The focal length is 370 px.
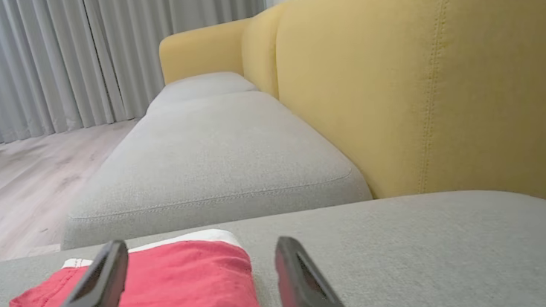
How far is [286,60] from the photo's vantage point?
1394mm

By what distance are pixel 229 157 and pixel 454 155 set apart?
0.359 m

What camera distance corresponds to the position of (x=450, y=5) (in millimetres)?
538

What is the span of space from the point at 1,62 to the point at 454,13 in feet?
12.569

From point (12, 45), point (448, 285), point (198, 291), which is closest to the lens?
point (198, 291)

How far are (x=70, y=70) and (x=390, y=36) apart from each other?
3.417 m

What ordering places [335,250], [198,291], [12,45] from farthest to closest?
[12,45], [335,250], [198,291]

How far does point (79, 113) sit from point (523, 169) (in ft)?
11.803

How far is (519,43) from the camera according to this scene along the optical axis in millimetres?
540

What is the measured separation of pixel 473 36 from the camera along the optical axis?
53.6cm

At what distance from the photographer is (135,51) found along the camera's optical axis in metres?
3.381

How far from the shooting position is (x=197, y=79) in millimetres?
2387

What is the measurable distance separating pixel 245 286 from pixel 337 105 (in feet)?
2.223

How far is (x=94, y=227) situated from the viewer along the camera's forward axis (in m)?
0.576

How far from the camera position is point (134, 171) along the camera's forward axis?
0.697 metres

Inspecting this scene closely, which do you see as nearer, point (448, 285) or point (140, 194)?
point (448, 285)

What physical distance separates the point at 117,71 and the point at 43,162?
52.55 inches

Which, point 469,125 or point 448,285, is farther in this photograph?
point 469,125

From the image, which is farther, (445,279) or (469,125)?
(469,125)

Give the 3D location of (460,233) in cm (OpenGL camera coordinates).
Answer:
(16.9, -7.5, -36.5)

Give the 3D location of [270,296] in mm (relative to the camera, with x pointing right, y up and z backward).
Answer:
(-1, -109, -275)

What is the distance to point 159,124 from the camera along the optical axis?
1082mm

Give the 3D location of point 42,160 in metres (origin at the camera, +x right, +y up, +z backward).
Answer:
(-1.610, -0.020, -2.374)
